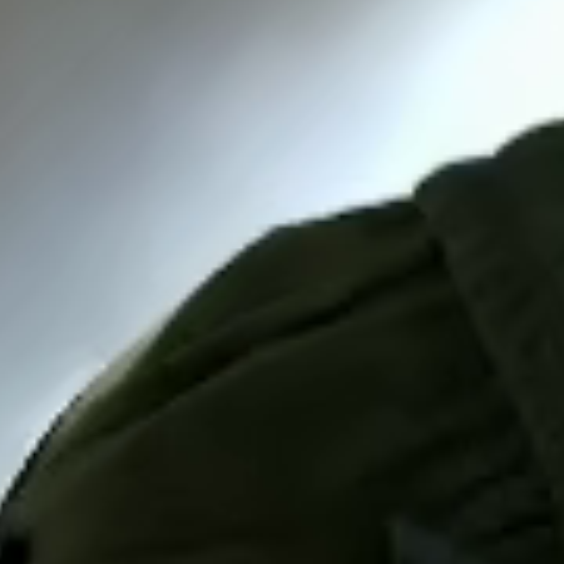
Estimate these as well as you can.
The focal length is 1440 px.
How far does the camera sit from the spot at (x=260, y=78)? 0.422 m
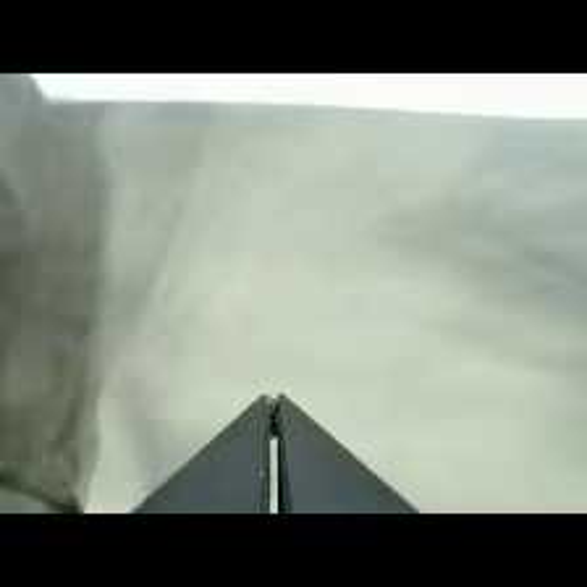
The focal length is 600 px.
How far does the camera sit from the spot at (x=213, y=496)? 0.107 m
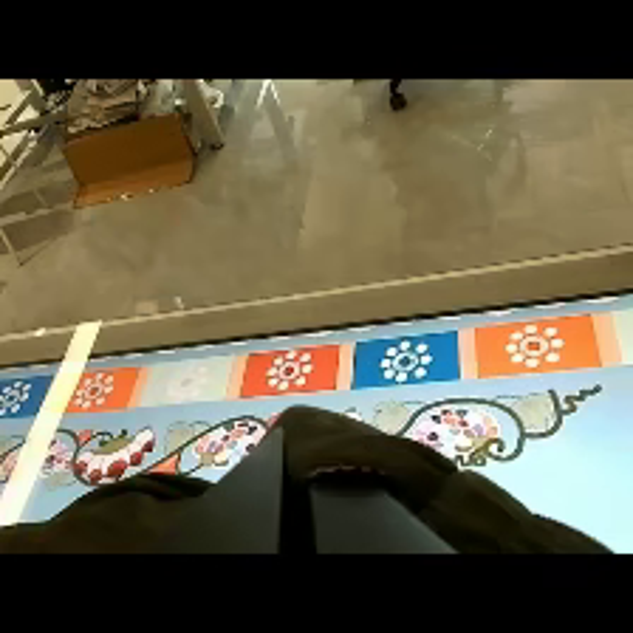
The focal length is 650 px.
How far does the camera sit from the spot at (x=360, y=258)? 2.243 m
